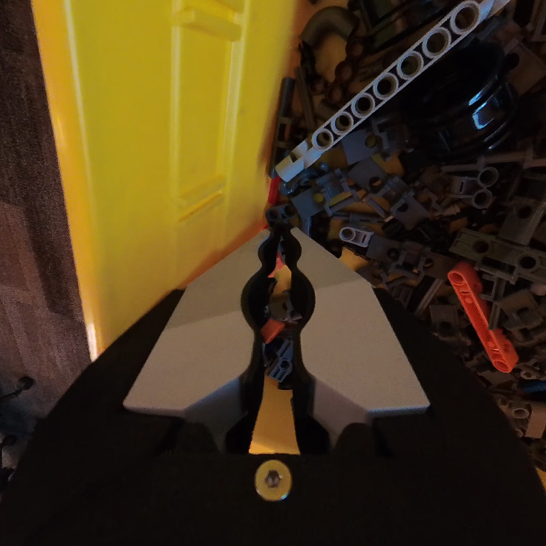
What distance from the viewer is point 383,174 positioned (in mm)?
126

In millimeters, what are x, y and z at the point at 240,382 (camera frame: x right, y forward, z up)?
(-7, 71, -24)

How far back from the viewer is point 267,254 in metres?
0.12

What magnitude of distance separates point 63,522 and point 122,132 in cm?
6.4

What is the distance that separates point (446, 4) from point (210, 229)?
9.4cm

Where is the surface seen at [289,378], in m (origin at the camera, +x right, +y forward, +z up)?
(0.010, 0.194, -0.062)

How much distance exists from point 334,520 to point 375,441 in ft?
0.06

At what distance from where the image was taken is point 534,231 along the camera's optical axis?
0.361 feet

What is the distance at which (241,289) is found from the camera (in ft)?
0.32

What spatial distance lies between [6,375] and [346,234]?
237.4 cm

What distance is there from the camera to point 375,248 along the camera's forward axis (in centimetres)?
14.6

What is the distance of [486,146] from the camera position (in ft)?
0.31

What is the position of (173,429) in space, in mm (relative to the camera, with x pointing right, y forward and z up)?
(-19, 64, -30)

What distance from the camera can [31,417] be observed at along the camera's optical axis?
80.60 inches

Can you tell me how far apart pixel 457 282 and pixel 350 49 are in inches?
4.03

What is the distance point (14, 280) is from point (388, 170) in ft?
5.75

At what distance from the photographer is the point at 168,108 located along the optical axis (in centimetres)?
6.9

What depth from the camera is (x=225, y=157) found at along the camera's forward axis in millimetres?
100
